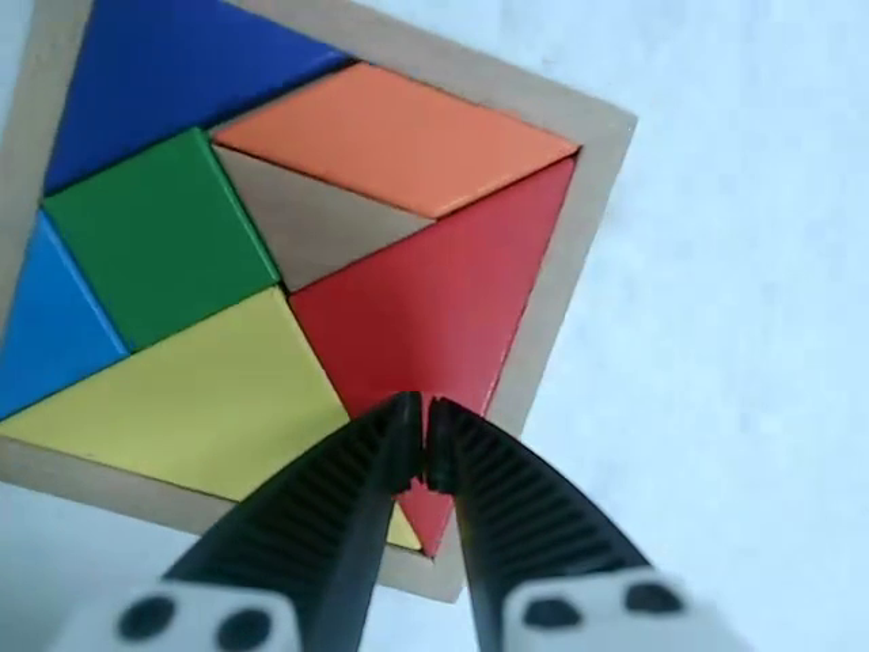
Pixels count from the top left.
Q: On a slide of this picture viewed from its reverse side, which way from the dark blue triangle located at 164,69 is the small tan triangle located at 306,224, right or left?
A) right B) left
A: B
Q: If paint floods the photo upward from the bottom, does the orange parallelogram stay clear of it longer than the yellow triangle located at 205,400?
A) yes B) no
A: A
Q: If you rotated this photo by 180 degrees, would the green square be the lower of the two, compared with the yellow triangle located at 205,400?
A) yes B) no
A: A
Q: If the image's left-right axis were kept as is, which side of the small light blue triangle located at 41,328 would the small tan triangle located at 306,224 be on: right or left?
A) right B) left
A: A
Q: Suppose the image were accidentally flipped horizontally. Would the red triangle located at 441,306 then show up to the right or left of the green square?
A) right B) left
A: B
Q: Suppose the image is cut in two down the middle and only the right piece is saved. Is the dark blue triangle located at 164,69 in the saved piece?
A) yes B) no
A: B
